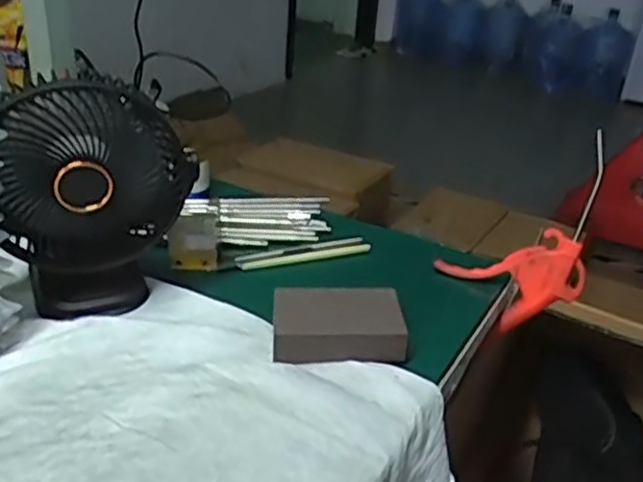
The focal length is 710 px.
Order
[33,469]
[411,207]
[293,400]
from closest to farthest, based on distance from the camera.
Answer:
[33,469] < [293,400] < [411,207]

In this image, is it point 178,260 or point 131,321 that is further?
point 178,260

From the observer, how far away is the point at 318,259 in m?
0.661

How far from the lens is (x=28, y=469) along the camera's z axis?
0.430 metres

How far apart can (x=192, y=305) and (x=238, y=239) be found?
0.122 metres

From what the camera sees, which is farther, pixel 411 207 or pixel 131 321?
pixel 411 207

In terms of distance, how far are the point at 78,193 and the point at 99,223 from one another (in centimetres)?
4.7

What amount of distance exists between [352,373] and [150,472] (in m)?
0.153

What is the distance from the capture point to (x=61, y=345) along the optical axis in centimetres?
52.8

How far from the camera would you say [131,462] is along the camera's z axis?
0.437m

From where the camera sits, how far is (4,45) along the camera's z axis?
809mm

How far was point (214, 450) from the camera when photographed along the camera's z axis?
17.63 inches

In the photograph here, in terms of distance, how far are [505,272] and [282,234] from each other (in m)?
0.222

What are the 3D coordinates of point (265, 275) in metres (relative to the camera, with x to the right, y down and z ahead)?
(-0.050, 0.031, 0.644)

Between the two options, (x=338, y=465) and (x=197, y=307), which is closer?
(x=338, y=465)

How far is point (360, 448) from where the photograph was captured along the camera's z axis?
448mm

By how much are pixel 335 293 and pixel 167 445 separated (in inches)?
7.09

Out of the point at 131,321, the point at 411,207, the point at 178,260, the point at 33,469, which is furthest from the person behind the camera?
the point at 411,207

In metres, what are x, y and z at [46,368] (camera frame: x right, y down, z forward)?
(-0.195, 0.090, 0.513)

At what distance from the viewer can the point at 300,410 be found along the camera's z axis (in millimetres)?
482

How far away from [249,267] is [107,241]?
13.4cm

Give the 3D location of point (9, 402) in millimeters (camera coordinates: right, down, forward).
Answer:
(-208, 108, 483)

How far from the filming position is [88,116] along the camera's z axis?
0.551m
